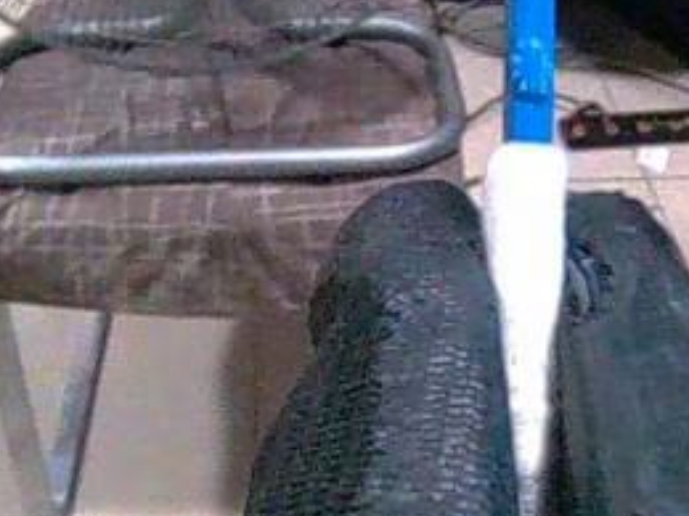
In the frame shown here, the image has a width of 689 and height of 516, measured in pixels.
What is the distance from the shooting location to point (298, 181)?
84.9 cm

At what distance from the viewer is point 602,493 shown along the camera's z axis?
6.2cm

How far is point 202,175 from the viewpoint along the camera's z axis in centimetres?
83.7

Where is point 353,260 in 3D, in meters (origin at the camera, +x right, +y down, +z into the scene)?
(0.001, 0.000, 0.078)

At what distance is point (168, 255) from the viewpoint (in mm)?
842

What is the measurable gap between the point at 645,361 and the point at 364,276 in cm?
2.0

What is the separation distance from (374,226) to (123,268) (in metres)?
0.782

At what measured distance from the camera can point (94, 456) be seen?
1137mm

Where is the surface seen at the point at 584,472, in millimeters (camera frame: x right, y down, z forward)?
(14, 13, 63)

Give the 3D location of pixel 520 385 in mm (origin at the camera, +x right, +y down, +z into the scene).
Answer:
(12, 9, 73)

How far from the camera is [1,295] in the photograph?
85.6 cm

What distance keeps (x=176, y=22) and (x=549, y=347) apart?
2.738 ft

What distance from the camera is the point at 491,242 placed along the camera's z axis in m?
0.078

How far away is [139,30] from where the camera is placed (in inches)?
33.77

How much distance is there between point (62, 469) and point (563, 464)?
108.6 cm

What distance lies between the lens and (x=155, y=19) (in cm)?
86.6
